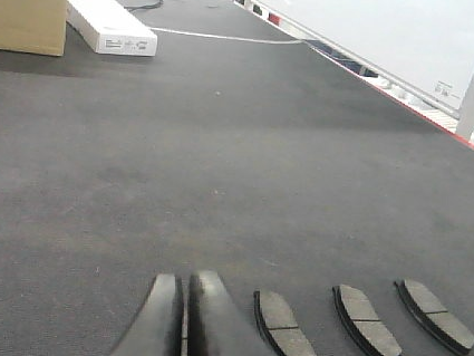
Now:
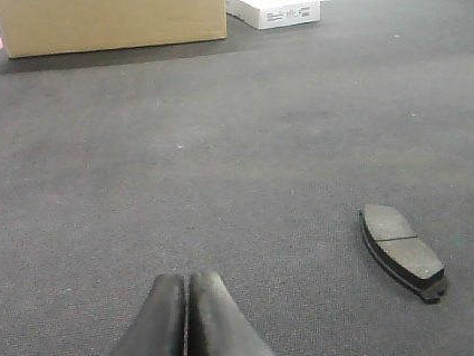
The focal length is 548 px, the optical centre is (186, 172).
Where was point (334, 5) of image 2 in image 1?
[169, 39]
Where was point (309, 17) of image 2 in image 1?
[145, 51]
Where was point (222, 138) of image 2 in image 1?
[39, 191]
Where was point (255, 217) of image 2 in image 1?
[57, 296]
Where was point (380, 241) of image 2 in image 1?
hidden
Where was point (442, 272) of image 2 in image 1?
out of view
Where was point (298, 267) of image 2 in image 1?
out of view
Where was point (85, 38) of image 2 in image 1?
out of view
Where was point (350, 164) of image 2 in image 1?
[154, 242]
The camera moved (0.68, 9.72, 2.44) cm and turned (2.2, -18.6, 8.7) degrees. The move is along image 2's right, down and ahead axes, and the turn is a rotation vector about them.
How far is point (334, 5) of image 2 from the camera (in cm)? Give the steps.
In image 1: (169, 39)
Lens distortion: small
With the camera's turn undone = (169, 39) rotated by (-2.2, 18.6, -8.7) degrees = (331, 47)
Shift in y = 47 - 5 = 42 px
Pixels from centre = 47 - 172 = -125 px
Depth = (focal length * move down - pixels from centre * move ahead) / shift = (548 * 9.72 - (-125) * 2.44) / 42 = (5326.56 - (-305)) / 42 = 5631.56 / 42 = 134.1 cm
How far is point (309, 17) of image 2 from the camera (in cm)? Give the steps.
In image 1: (145, 51)
Lens distortion: small
With the camera's turn undone = (145, 51) rotated by (-2.2, 18.6, -8.7) degrees = (308, 64)
Shift in y = 64 - 17 = 47 px
Pixels from centre = 64 - 172 = -108 px
Depth = (focal length * move down - pixels from centre * move ahead) / shift = (548 * 9.72 - (-108) * 2.44) / 47 = (5326.56 - (-263.52)) / 47 = 5590.08 / 47 = 118.9 cm
